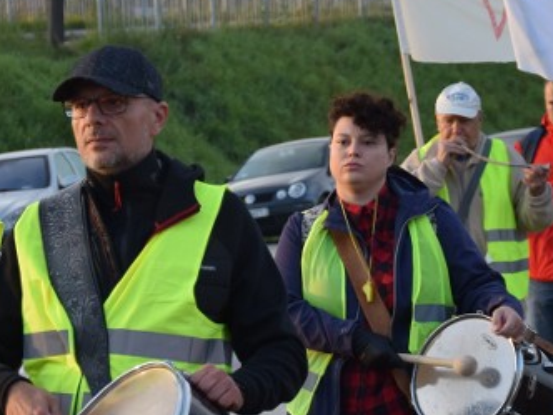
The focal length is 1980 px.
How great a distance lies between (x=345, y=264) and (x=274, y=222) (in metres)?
21.5

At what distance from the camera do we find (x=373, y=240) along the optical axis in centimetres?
584

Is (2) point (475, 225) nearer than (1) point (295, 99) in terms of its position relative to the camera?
Yes

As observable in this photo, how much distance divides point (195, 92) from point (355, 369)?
116ft

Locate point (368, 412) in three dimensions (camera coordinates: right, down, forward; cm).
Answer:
(26, 59, 567)

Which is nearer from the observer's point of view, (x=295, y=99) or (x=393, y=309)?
(x=393, y=309)

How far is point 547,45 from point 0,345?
6094 millimetres

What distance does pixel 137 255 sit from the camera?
443 cm

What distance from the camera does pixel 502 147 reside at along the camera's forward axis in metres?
9.43

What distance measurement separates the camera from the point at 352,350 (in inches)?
223

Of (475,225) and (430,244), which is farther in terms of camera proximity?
(475,225)

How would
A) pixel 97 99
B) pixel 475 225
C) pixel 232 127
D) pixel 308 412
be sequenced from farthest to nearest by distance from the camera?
pixel 232 127 > pixel 475 225 > pixel 308 412 > pixel 97 99

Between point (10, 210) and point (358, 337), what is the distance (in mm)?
16883

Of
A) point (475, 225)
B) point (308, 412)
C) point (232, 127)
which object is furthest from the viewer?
point (232, 127)

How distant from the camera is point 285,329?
180 inches

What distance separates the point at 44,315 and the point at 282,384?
563 mm

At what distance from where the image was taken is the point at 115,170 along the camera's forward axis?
4.44 m

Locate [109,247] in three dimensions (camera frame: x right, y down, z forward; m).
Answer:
(-0.38, 0.09, 4.44)

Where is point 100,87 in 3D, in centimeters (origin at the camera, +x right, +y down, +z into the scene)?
(-39, -26, 435)

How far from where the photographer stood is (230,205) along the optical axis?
4.56 metres

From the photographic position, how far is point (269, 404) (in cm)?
449

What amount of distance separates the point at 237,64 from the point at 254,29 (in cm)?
415

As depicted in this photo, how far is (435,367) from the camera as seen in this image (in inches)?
225
